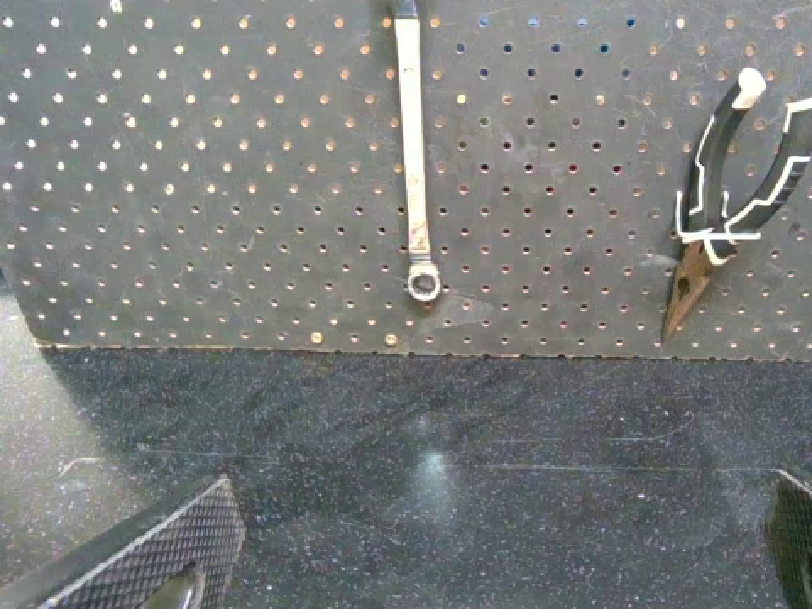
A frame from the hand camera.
Which way and how far, horizontally and vertically, to line the fingers up with the wrench at <411, 153>? Give it in inches. Digits only. Positive means right and down.
[-2.4, -0.5]
Left or right of the claw is the pliers at <706, 183>?
right
Range to the wrench at <411, 153>? Give it in inches. Digits only.
12.4
How far should I advance the hand so its fingertips are level with the pliers at <706, 183>? Give it in inches. Digits only.
10.0
